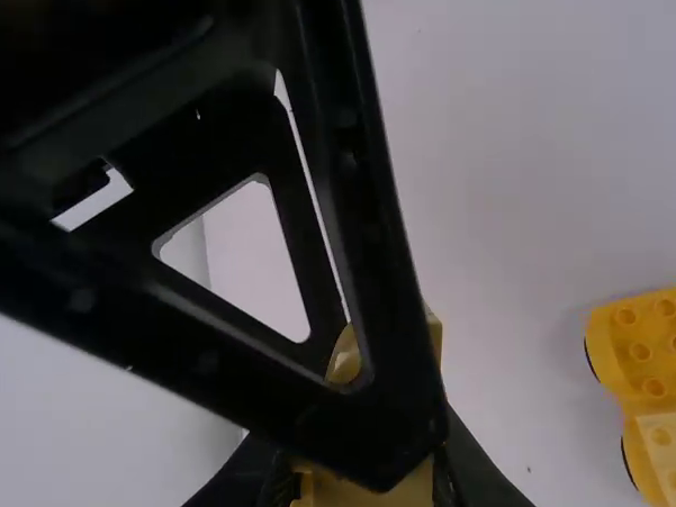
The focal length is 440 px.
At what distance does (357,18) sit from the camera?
2.04 inches

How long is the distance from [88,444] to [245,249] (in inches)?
9.37

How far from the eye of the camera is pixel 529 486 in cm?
24.7

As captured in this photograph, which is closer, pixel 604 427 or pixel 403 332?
pixel 403 332

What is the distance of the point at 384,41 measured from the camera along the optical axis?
35.0cm

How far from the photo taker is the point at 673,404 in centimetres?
18.0

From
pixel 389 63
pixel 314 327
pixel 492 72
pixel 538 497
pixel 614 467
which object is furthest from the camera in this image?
pixel 389 63

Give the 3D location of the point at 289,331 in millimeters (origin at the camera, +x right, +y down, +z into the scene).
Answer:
(-45, 73, 414)

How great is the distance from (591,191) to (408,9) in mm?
202

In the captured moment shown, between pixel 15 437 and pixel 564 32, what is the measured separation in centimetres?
51.9

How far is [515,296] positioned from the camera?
10.22 inches

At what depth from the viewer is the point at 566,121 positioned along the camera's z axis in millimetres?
244

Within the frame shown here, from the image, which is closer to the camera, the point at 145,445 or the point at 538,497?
the point at 538,497

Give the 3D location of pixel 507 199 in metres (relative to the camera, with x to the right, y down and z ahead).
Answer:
(0.104, -0.033, 0.267)

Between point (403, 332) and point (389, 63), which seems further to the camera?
point (389, 63)

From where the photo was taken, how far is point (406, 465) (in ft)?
0.212

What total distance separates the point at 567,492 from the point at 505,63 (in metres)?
0.254

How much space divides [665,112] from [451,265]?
0.466 ft

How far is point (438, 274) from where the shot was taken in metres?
0.300

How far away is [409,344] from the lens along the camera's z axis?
0.062 meters

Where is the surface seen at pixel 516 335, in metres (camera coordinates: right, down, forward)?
(0.106, 0.049, 0.258)

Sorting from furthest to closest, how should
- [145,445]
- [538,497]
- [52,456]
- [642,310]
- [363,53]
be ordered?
[145,445]
[52,456]
[538,497]
[642,310]
[363,53]

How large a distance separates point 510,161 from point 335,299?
195 mm
